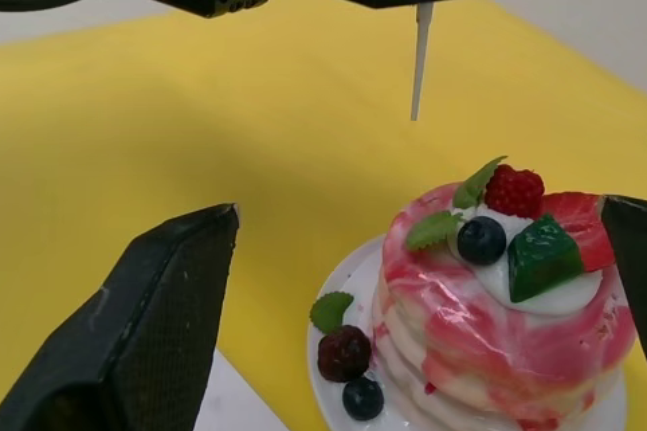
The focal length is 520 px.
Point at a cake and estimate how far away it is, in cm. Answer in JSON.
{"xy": [504, 334], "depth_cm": 14.6}
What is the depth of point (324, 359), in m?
0.185
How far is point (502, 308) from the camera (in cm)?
14.9
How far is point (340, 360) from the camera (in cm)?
18.3
